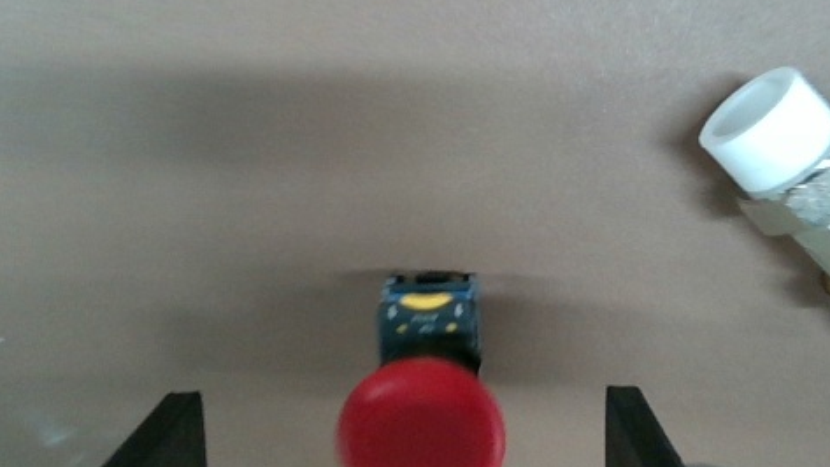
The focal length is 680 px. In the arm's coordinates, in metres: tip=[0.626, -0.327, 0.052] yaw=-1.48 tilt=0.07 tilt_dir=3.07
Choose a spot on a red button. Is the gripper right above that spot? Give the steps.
Red button: pixel (423, 436)
Spot straight below the gripper: (408, 405)
Error right in the image ≈ 0.004 m
Error up in the image ≈ 0.001 m
Image right, in the arm's axes = (cos(yaw), sin(yaw)) = (cos(-1.48), sin(-1.48)) = (0.091, -0.996)
Image up, in the arm's axes = (-sin(yaw), cos(yaw)) = (0.996, 0.091)
Move = error right × image right + error up × image up = 0.004 × (0.091, -0.996) + 0.001 × (0.996, 0.091) = (0.001, -0.004) m
New position = tip + move = (0.626, -0.327) + (0.001, -0.004) = (0.627, -0.331) m
Distance to move = √(0.001² + (-0.004)²) = 0.004 m
Lined up (within 0.02 m)? 0.004 < 0.02, so yes
